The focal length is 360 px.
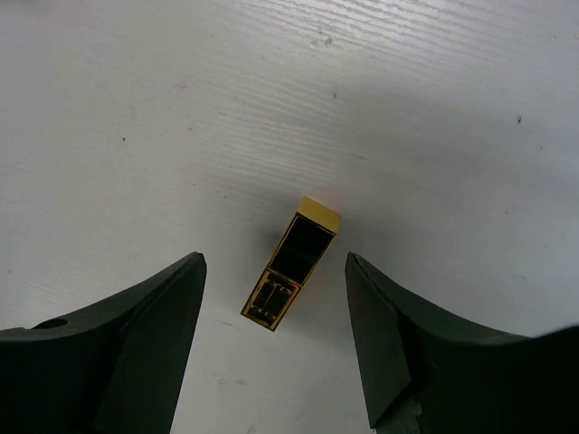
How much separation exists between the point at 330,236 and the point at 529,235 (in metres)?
0.099

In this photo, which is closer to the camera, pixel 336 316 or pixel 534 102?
pixel 534 102

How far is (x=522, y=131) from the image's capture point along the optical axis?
157mm

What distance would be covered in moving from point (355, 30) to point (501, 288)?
151mm

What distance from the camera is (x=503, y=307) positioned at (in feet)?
0.633

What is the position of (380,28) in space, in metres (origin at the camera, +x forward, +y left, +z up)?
(0.152, -0.039, 0.084)

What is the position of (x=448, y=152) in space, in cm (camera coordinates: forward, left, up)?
(16.7, -7.5, 3.3)

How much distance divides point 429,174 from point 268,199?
0.084 metres

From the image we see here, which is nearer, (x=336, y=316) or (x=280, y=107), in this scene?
(x=280, y=107)

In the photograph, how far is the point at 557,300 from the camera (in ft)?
0.607

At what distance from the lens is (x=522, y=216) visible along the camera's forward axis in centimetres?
17.1

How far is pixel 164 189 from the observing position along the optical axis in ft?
0.677

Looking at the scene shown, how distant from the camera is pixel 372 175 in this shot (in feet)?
0.585

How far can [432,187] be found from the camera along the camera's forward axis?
0.573 ft

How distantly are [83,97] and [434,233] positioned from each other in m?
0.203

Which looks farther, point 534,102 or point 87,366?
point 534,102

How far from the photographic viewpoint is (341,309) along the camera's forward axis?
0.215 metres

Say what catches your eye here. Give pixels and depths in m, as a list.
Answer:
- black-and-gold lipstick (291, 264): 0.184 m
